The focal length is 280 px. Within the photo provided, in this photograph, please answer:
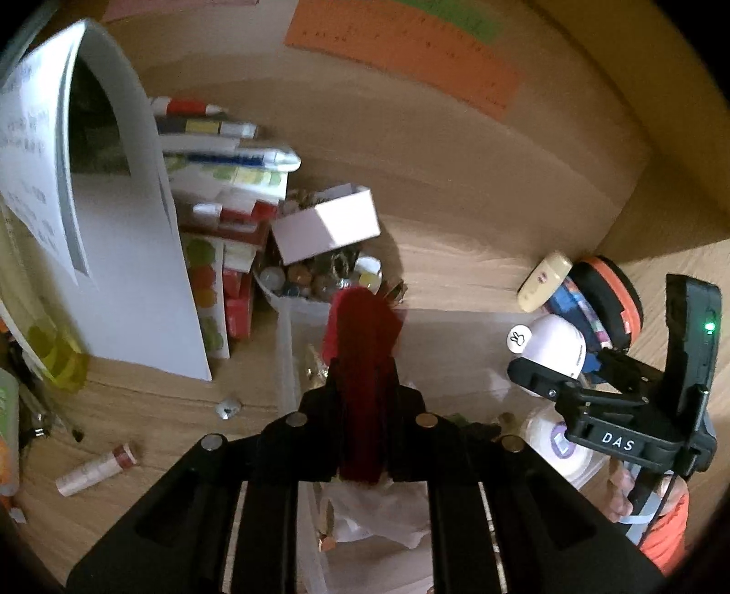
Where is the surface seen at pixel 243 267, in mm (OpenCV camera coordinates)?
(-71, -17, 153)

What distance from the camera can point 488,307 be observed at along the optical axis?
350mm

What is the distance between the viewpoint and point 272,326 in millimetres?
233

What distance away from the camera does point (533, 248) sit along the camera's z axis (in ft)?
1.129

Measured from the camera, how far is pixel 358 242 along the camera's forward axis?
0.242 m

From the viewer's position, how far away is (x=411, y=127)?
8.22 inches

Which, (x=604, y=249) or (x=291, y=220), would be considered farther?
(x=604, y=249)

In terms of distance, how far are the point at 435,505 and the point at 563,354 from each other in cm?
15.5

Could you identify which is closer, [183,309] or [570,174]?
[183,309]

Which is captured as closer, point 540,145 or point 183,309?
point 183,309

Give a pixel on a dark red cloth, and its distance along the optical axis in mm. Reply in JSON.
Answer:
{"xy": [362, 365], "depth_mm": 110}

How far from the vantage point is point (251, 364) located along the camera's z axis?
0.663 ft

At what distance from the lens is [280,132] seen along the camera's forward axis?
0.627ft

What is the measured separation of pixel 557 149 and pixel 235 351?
390mm

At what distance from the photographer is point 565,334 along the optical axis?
15.6 cm

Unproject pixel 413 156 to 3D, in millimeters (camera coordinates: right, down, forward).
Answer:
(44, -127, 230)

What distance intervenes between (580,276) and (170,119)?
526 millimetres

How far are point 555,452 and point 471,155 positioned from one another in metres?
0.264
